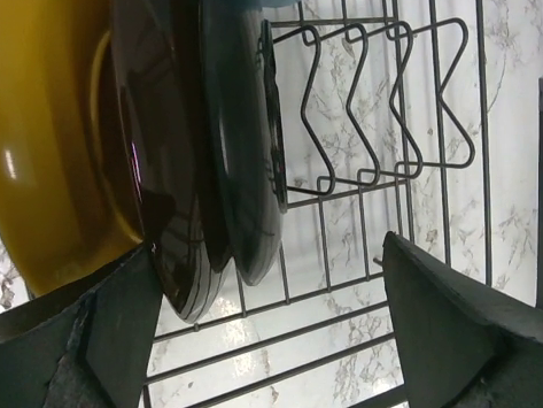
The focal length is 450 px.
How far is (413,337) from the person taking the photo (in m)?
0.115

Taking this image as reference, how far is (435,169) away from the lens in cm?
35.1

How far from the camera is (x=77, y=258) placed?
0.138 m

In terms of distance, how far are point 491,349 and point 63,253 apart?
0.115 meters

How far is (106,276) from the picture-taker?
0.106 meters

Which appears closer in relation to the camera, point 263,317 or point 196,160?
point 196,160

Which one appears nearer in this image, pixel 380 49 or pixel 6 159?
pixel 6 159

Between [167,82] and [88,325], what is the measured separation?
0.217ft

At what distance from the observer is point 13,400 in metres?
0.066

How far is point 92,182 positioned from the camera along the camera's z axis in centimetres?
14.1

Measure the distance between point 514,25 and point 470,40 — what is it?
0.171 feet

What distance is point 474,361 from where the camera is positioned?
79mm

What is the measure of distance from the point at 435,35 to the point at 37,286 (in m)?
0.317

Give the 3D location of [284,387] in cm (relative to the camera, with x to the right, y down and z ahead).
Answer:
(0.9, 13.1, 32.3)

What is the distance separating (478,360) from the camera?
0.257 feet

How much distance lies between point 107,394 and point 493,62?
37.4cm

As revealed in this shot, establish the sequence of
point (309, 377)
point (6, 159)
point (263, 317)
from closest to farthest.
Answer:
1. point (6, 159)
2. point (263, 317)
3. point (309, 377)

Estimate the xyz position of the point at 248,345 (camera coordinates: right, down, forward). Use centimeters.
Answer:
(-1.5, 9.5, 30.7)

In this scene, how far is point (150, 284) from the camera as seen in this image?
13.3cm

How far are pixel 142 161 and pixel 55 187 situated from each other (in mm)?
29

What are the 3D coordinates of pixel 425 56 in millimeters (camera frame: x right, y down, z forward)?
(116, -111, 333)

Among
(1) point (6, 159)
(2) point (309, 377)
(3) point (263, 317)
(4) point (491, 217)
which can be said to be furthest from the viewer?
(4) point (491, 217)

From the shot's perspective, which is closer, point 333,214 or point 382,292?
point 333,214
